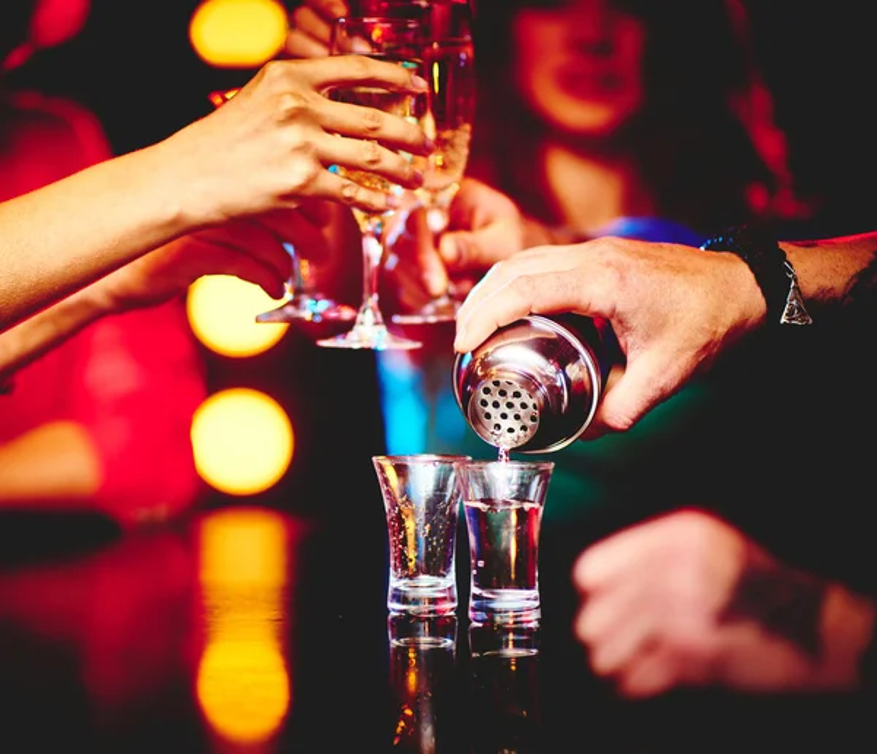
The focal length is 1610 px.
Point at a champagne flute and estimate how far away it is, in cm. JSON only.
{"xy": [399, 104], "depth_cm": 87.0}
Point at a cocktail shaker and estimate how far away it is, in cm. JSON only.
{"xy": [532, 383], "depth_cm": 76.3}
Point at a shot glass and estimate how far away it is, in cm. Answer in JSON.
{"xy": [505, 538], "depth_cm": 74.4}
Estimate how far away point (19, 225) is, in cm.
87.5
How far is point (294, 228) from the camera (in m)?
0.973
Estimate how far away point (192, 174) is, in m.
0.859
